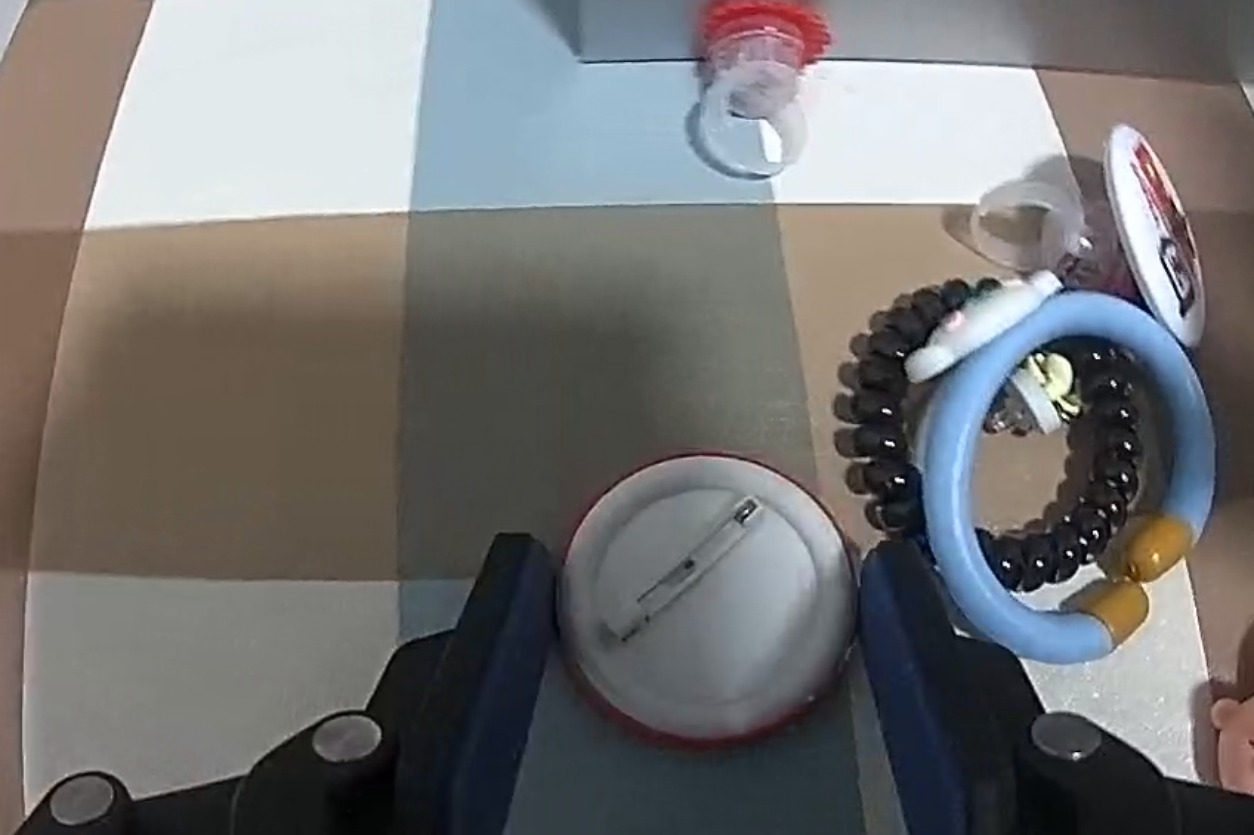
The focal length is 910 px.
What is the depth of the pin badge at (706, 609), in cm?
13.1
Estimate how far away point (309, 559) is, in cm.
12.2
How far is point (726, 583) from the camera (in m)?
0.124
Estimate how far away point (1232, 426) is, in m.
0.150
